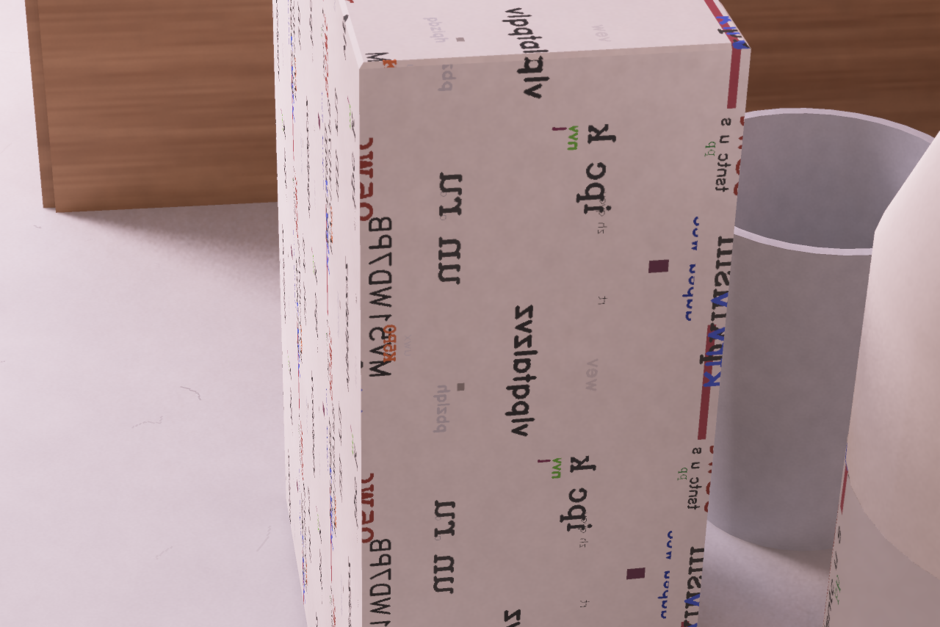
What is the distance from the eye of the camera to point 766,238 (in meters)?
0.515

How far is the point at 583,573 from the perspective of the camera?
1.326 feet

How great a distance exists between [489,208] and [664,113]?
32 millimetres

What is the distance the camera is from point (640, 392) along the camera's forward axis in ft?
1.265

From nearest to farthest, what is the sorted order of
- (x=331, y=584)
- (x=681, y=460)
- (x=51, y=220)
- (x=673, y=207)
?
(x=673, y=207) → (x=681, y=460) → (x=331, y=584) → (x=51, y=220)

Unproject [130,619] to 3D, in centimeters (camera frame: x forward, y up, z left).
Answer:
(53.9, -7.4, 8.2)

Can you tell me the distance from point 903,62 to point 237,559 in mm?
296

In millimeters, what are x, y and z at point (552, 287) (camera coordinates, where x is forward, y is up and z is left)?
(371, 4, -14)

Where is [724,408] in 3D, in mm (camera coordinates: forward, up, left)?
(550, -23, -62)

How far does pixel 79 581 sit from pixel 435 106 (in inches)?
9.47

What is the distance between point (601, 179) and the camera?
0.362 m

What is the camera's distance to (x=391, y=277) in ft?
1.198

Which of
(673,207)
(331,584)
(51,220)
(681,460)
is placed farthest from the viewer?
(51,220)

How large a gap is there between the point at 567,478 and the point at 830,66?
36.1 centimetres

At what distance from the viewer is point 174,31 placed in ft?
2.245

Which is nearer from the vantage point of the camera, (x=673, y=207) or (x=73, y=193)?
(x=673, y=207)

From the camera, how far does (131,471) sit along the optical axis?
59.1 centimetres

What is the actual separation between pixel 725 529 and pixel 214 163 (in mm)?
225

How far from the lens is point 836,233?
1.914 feet

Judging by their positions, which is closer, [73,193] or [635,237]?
[635,237]

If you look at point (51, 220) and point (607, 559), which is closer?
point (607, 559)

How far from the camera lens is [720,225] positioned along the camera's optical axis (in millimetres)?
371

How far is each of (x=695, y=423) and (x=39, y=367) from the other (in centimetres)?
29.1
